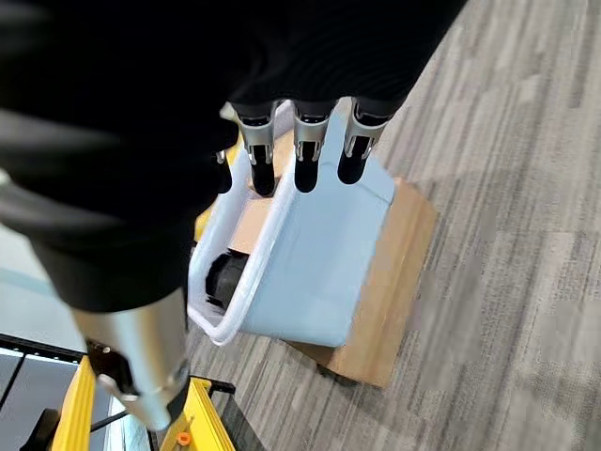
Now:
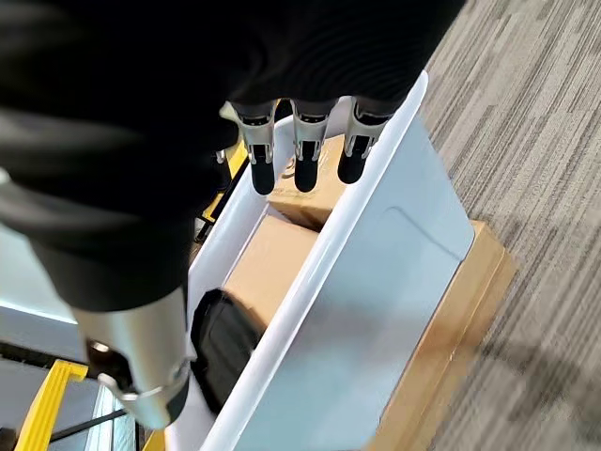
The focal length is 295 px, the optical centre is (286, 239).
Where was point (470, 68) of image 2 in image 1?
hidden
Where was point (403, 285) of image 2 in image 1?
[347, 218]
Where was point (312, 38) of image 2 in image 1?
on the gripper
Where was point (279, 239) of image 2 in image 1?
[256, 212]
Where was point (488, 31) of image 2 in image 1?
hidden
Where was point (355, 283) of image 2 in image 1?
[311, 213]
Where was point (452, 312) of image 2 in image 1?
[390, 242]
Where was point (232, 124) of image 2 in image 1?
on the gripper
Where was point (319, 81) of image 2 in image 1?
on the gripper
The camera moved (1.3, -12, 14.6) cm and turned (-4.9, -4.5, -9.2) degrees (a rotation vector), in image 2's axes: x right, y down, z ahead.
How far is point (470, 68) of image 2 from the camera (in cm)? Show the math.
Same point in image 1: hidden, so can't triangulate
Depth ≈ 88.2 cm
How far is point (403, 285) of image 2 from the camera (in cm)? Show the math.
Same point in image 1: (347, 218)
Lens distortion: small
Without the rotation = (347, 218) rotated by (4.9, 4.5, 9.2) degrees = (377, 204)
Shift in y = 204 − 285 = -81 px
Pixels from centre = 204 − 239 = -35 px
Depth = (focal length × move down − pixels from centre × move ahead) ÷ shift = (295 × (-12) − (-35) × 14.6) ÷ (-81) = (-3540 − (-511)) ÷ (-81) = -3029 ÷ (-81) = 37.4 cm
